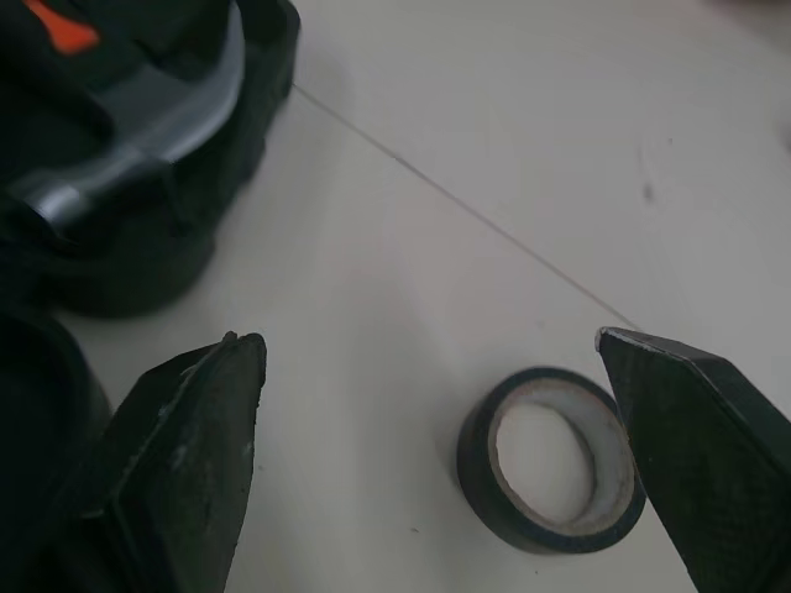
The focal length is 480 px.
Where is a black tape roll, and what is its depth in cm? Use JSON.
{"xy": [608, 460], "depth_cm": 15.0}
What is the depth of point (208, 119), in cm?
14.6
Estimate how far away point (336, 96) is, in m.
0.221
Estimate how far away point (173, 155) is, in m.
0.138
